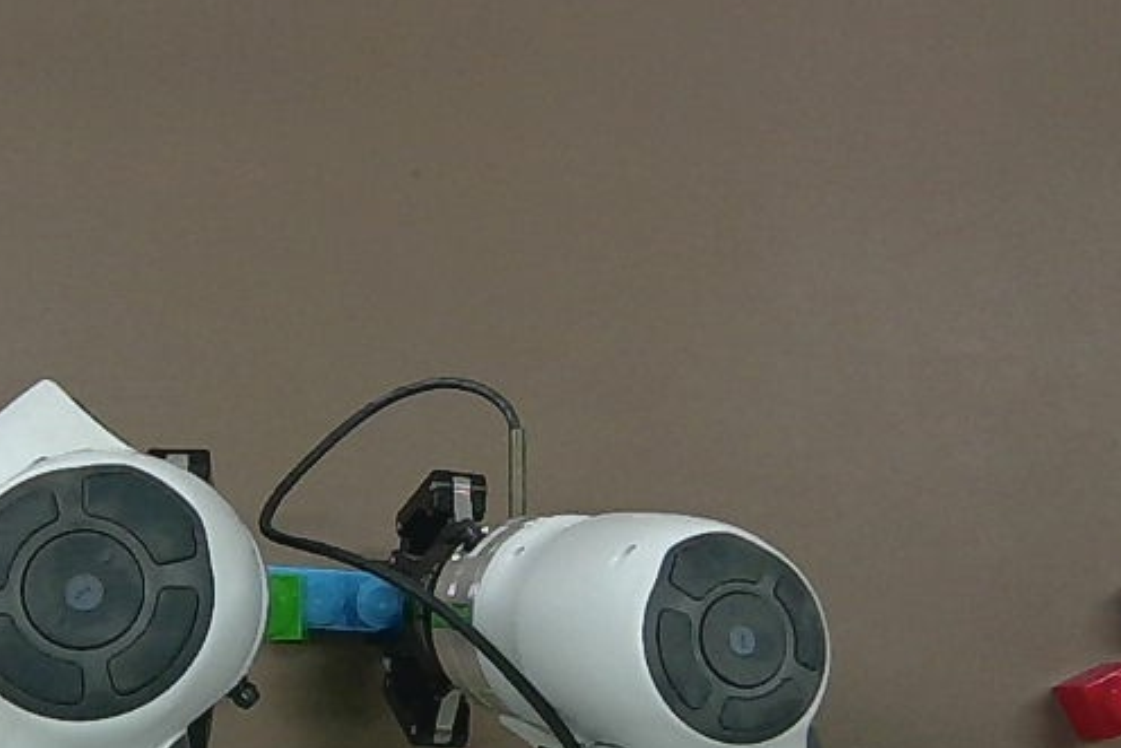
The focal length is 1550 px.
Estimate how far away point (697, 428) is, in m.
0.862
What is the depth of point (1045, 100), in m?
0.883
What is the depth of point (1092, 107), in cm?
88.3
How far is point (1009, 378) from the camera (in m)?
0.868
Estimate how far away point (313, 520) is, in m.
0.856
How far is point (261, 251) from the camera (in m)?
0.877
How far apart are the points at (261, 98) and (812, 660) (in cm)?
51.4
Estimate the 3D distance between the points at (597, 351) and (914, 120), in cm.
22.6
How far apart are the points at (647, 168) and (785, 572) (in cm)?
41.4
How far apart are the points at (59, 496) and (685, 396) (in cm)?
52.0
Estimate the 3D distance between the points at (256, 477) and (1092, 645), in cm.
46.9
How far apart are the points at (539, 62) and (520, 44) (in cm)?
1.5
